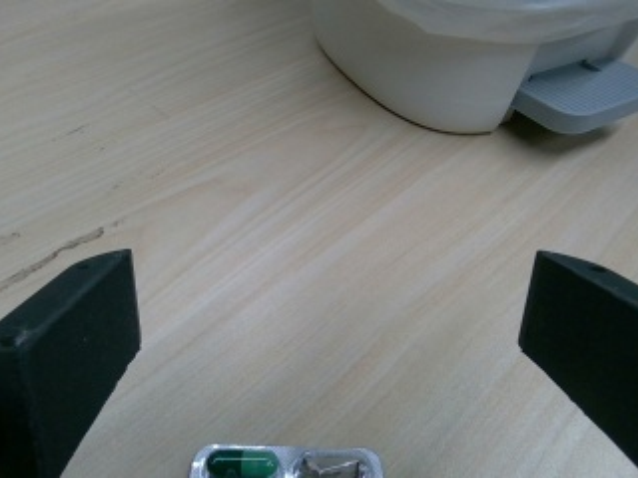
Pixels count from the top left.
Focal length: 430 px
(1) Relative to the camera, is pixel 120,353 nearer than pixel 351,56? (yes/no)
Solution: yes
(2) Do you think pixel 435,178 or pixel 262,423 is closer to the camera?
Solution: pixel 262,423
(3) So how far is pixel 242,441 from pixel 120,353?
Solution: 7.1 cm
